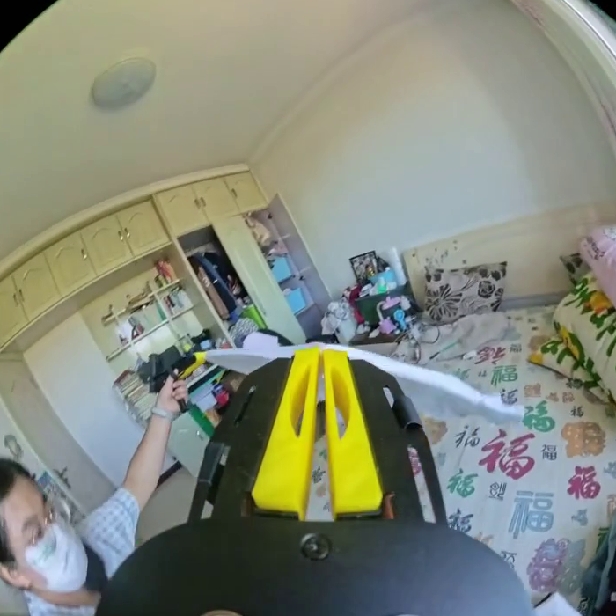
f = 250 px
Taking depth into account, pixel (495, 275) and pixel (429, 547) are 2.1 m apart.
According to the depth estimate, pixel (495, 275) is 1.5 m from the camera.
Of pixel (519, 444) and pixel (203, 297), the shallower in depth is pixel (519, 444).
